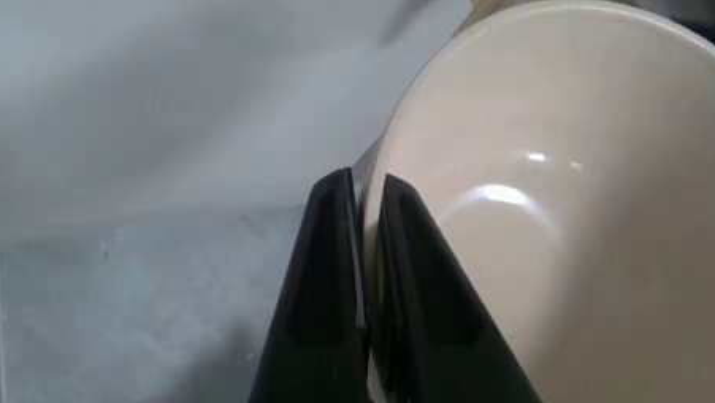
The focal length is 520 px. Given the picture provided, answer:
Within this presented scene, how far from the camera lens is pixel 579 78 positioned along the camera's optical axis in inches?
6.09

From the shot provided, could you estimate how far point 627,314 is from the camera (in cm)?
17.4

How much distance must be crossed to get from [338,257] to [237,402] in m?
0.690

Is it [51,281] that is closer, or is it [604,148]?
[604,148]

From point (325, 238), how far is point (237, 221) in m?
0.670

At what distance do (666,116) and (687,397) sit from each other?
84 mm

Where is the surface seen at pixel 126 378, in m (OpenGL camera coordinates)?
(-0.306, -0.234, -0.667)

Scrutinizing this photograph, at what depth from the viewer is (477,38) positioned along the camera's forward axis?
12.7cm

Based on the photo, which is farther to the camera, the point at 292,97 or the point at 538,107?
the point at 292,97

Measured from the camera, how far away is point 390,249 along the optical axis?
0.094 m

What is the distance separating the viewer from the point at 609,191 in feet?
0.581

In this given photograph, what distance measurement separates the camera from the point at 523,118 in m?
0.161

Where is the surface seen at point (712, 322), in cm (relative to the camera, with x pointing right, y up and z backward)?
(10.7, -3.7, -16.3)

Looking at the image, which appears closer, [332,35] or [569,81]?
[569,81]

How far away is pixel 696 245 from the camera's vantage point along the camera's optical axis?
16.9 centimetres

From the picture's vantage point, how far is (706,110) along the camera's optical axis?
0.159 metres

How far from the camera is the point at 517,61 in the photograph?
0.143 m

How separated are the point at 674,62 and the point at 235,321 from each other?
655 millimetres

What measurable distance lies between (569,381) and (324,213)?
0.115m

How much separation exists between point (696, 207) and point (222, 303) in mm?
636

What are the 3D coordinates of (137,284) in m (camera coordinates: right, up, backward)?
(-0.297, -0.112, -0.685)

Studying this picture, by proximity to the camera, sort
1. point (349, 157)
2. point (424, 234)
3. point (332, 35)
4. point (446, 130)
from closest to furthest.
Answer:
point (424, 234) < point (446, 130) < point (332, 35) < point (349, 157)

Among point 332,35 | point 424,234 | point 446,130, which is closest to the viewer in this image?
point 424,234
